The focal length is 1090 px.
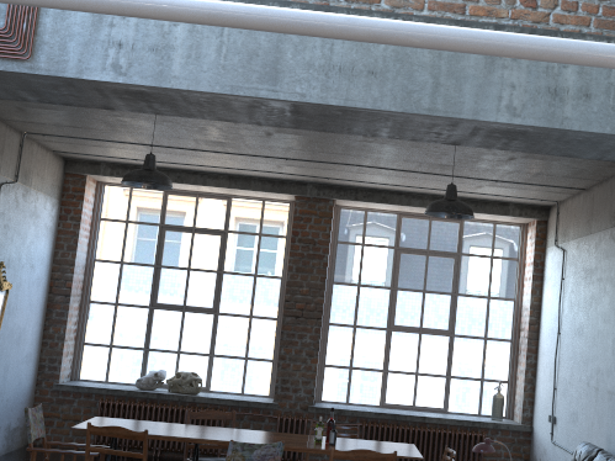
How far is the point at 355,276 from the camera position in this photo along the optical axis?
16.2 meters

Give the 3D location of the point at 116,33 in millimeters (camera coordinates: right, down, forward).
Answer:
(-1240, -1283, 7196)

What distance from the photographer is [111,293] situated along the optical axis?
16217 millimetres

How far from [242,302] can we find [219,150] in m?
3.59

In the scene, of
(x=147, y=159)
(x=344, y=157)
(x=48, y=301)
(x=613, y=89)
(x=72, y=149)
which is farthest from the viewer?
(x=48, y=301)

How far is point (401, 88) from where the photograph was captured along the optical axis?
23.4 ft

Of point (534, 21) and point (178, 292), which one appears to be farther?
point (178, 292)

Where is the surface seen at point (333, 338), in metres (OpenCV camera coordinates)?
(0.39, 1.57, 16.11)

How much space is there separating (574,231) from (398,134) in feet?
20.2

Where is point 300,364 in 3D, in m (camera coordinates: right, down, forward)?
(-0.09, 1.84, 15.30)

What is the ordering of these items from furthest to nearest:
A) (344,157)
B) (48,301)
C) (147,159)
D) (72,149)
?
(48,301) → (72,149) → (344,157) → (147,159)

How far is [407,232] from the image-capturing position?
1620 centimetres

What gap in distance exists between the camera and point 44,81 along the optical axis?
743 centimetres

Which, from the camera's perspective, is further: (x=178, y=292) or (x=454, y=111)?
(x=178, y=292)

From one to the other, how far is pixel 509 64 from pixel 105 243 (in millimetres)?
10163

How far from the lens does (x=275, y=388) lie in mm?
15286

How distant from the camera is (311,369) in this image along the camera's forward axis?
50.2 ft

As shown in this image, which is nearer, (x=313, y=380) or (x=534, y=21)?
(x=534, y=21)

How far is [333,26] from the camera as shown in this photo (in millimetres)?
3924

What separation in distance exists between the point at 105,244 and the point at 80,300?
0.87m

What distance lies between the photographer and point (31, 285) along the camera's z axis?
14543 mm

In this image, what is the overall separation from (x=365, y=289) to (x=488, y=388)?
2.32 m

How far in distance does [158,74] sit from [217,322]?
30.4 ft
